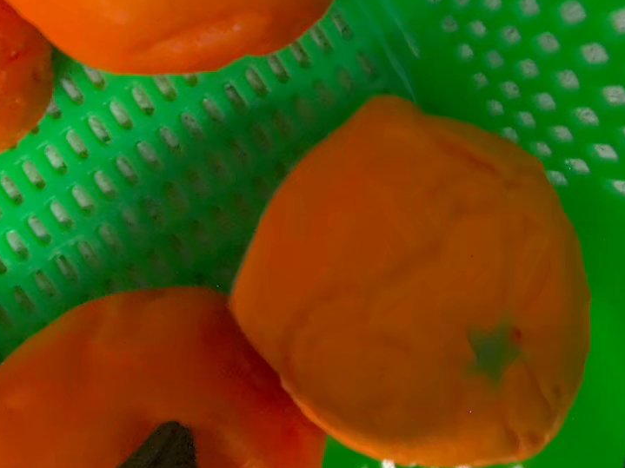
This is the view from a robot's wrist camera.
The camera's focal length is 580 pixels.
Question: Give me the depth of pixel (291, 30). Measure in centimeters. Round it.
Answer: It's roughly 10 cm from the lens.

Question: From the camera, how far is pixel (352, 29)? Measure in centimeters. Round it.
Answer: That's 14 cm.

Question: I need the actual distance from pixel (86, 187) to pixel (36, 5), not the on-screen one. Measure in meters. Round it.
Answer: The distance is about 0.07 m.

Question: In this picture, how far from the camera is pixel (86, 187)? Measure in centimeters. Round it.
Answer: Looks like 16 cm.

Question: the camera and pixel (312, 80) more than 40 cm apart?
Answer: No.

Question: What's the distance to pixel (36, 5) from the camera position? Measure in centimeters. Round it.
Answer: About 9 cm from the camera.

